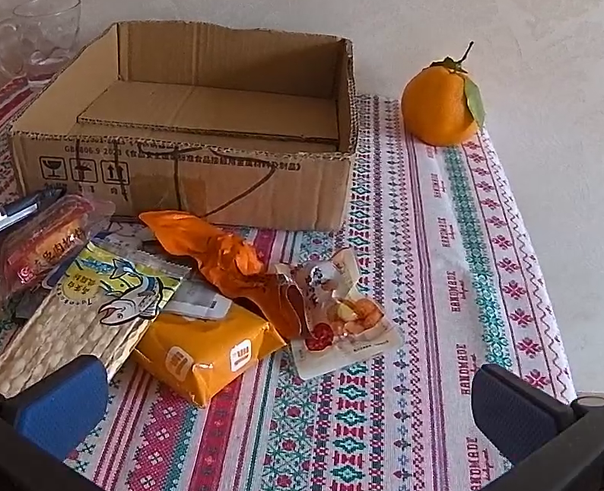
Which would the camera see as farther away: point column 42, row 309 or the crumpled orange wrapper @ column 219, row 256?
crumpled orange wrapper @ column 219, row 256
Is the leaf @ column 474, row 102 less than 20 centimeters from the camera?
no
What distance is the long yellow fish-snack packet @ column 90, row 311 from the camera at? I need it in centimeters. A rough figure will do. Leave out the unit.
29
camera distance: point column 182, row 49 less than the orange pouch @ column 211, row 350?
no
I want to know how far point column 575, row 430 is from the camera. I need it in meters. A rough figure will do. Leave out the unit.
0.08
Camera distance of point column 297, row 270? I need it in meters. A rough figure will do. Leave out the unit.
0.37
